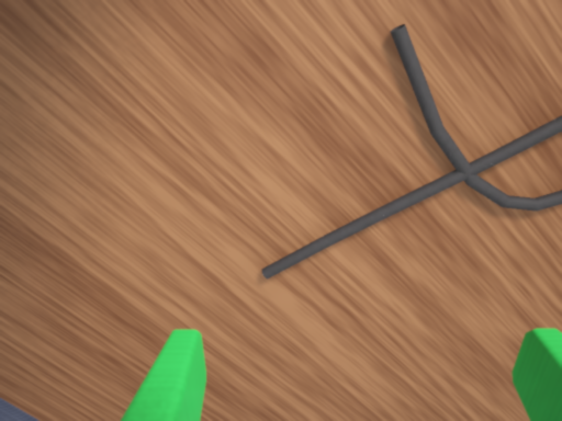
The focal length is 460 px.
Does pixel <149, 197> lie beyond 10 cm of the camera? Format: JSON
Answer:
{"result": true}
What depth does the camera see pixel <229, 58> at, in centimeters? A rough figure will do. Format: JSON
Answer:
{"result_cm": 18}
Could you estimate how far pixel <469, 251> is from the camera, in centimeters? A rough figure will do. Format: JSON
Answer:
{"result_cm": 22}
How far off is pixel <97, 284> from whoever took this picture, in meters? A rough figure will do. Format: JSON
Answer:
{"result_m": 0.24}
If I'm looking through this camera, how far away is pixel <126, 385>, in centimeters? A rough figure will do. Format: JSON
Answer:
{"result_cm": 27}
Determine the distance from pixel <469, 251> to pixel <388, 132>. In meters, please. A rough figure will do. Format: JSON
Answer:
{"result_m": 0.07}
